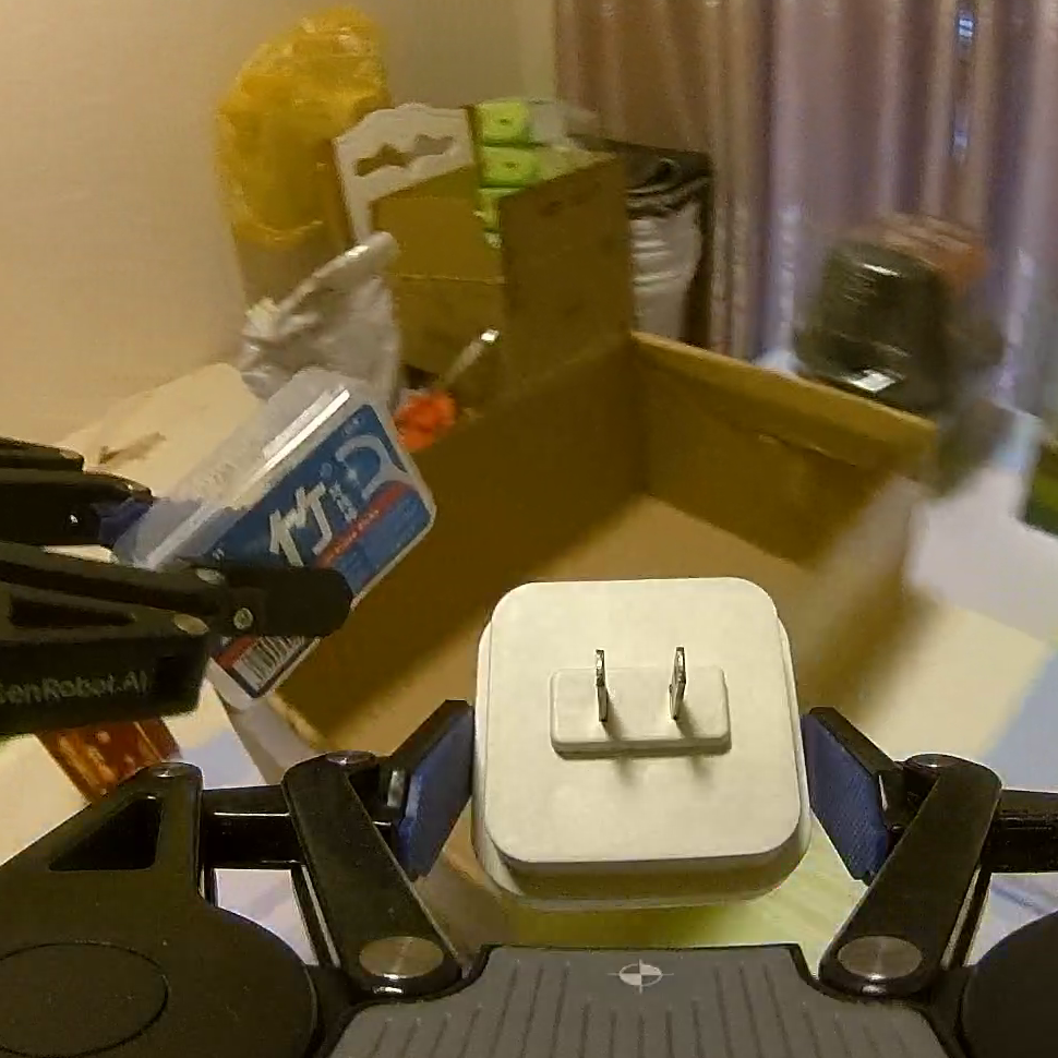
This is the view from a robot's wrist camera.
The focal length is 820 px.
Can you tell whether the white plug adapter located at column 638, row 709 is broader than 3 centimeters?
Yes.
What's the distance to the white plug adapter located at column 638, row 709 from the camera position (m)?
0.125
